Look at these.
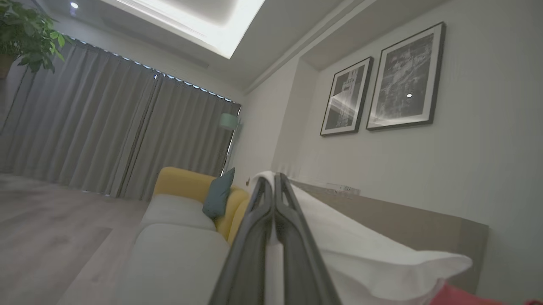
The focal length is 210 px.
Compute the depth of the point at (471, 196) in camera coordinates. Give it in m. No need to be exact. About 0.9 meters
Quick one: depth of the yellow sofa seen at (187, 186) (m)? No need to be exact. About 2.7 meters
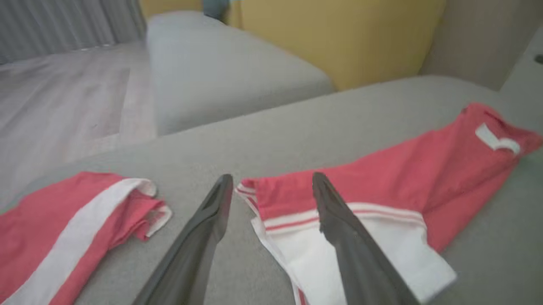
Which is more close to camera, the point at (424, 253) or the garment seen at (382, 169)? The point at (424, 253)
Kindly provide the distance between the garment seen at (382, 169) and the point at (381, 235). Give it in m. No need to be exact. About 0.1 meters
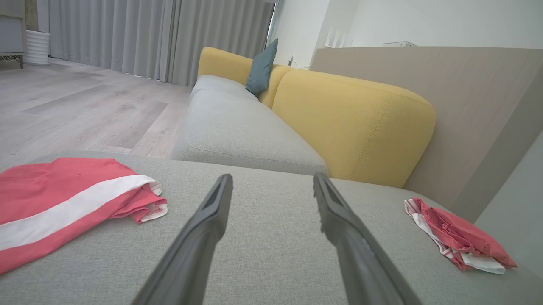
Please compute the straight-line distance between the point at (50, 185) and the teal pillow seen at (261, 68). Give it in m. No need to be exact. About 1.8 meters
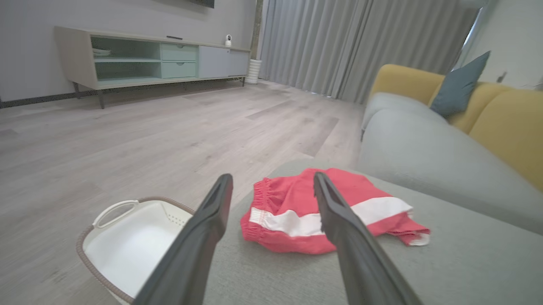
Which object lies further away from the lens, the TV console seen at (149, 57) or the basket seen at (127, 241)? The TV console
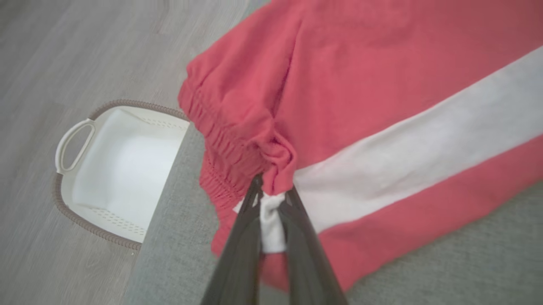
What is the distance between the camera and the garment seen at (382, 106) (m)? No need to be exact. About 0.1 meters
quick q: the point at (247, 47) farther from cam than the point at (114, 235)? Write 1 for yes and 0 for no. 0
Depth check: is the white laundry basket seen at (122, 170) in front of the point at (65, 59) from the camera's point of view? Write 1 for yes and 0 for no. 1
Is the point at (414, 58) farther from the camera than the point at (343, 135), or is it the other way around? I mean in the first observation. The point at (343, 135)
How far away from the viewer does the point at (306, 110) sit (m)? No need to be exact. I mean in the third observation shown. About 1.1 meters
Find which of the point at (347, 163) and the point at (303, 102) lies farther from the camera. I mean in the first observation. The point at (303, 102)
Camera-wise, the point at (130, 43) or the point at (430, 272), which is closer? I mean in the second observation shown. The point at (430, 272)
